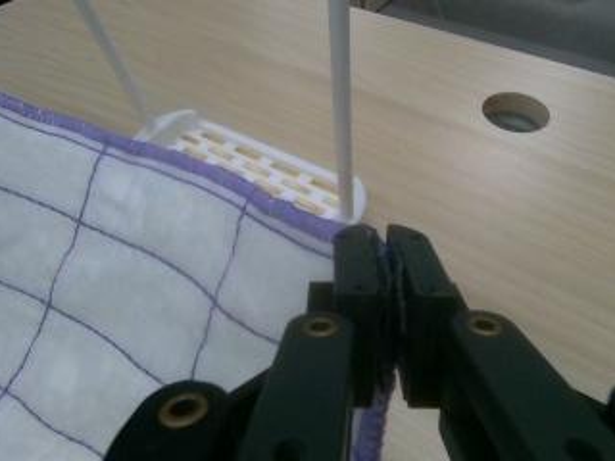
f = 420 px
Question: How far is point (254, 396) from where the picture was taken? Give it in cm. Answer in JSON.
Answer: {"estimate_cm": 6.3}

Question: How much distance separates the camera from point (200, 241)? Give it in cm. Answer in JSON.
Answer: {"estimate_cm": 17.3}

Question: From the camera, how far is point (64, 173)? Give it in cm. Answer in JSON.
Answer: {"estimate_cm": 20.4}

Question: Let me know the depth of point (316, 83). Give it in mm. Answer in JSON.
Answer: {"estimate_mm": 349}

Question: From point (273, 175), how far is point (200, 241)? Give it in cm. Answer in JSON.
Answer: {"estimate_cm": 10.8}

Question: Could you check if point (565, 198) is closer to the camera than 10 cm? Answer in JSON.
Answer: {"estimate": false}

